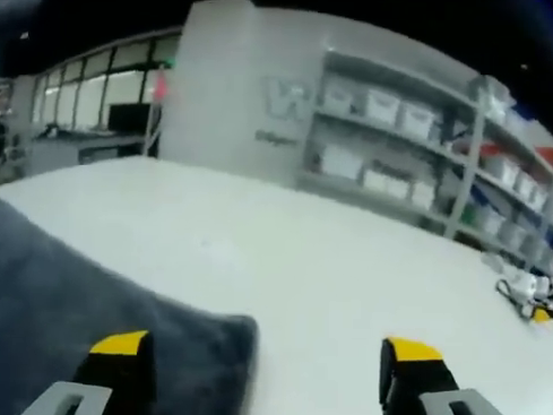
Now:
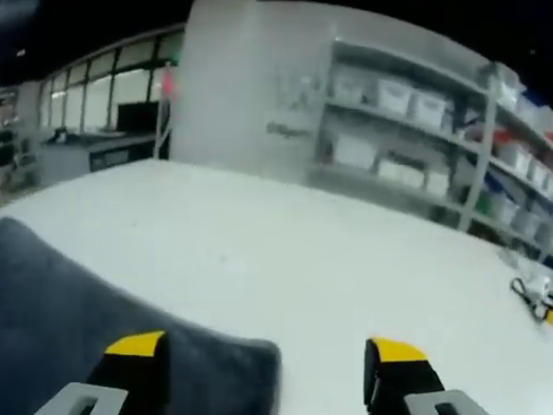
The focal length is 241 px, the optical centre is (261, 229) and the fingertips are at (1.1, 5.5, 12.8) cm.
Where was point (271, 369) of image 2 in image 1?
[247, 344]
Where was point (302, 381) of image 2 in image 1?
[282, 361]
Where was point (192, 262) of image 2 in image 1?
[176, 246]
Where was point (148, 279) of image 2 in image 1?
[132, 260]
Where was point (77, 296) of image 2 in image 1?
[60, 272]
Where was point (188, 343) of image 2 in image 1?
[166, 318]
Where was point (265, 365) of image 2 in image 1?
[242, 341]
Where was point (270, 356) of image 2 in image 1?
[247, 332]
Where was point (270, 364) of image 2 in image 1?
[247, 339]
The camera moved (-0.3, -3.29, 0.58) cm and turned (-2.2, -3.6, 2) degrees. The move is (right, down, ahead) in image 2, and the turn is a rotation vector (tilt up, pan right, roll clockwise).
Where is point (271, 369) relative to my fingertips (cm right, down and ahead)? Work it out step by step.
Same point in image 1: (247, 344)
Lens distortion: too large to triangulate
Depth ≈ 19.3 cm
Right of the camera ≈ 0.9 cm
Down from the camera ≈ 12.8 cm
Offset = (right, down, depth) - fingertips = (0.9, 12.8, 19.3) - (1.1, 5.5, 12.8) = (-0.2, 7.3, 6.5) cm
Between the fingers? no
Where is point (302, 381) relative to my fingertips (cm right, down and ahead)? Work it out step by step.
Same point in image 1: (282, 361)
Lens distortion: too large to triangulate
Depth ≈ 19.5 cm
Right of the camera ≈ 4.0 cm
Down from the camera ≈ 14.5 cm
Offset = (right, down, depth) - fingertips = (4.0, 14.5, 19.5) - (1.1, 5.5, 12.8) = (2.9, 9.0, 6.7) cm
Between the fingers? no
